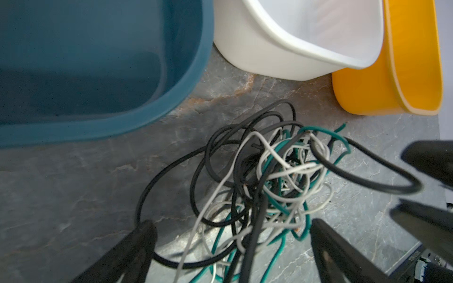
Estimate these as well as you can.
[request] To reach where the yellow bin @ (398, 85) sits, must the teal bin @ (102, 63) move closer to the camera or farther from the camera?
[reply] farther
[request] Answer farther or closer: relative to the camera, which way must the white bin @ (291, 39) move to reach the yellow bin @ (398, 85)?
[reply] farther
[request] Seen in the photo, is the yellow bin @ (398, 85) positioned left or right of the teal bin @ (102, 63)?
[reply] right
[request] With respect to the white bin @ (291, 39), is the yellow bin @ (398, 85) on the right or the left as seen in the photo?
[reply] right
